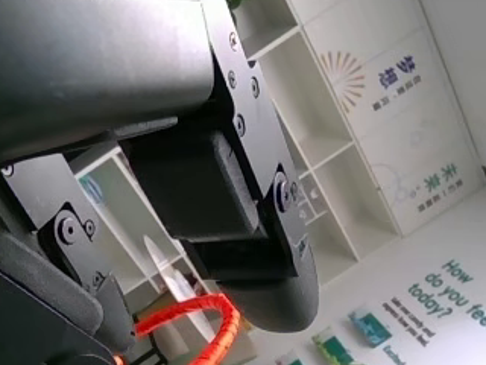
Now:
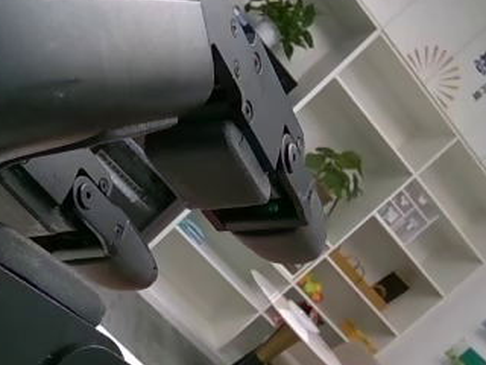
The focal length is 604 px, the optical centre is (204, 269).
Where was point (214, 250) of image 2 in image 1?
[113, 212]
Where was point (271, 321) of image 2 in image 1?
[156, 287]
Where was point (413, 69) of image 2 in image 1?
[324, 70]
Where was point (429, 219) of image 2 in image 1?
[316, 213]
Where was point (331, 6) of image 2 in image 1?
out of view
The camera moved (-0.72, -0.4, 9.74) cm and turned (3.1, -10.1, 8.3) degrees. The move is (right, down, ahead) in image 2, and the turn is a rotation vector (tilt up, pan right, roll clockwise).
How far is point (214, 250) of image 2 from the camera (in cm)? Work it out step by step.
Same point in image 1: (113, 212)
Lens distortion: small
Corrected for the turn = (113, 212) rotated by (-3.1, 10.1, -8.3) degrees = (215, 251)
Disparity in x = 215 - 214 = 1 px, too small to triangulate
Estimated depth ≈ 365.0 cm
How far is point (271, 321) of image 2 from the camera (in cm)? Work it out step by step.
Same point in image 1: (156, 287)
Lens distortion: small
Corrected for the turn = (156, 287) rotated by (-3.1, 10.1, -8.3) degrees = (268, 319)
Disparity in x = 268 - 271 = -3 px, too small to triangulate
Estimated depth ≈ 368.5 cm
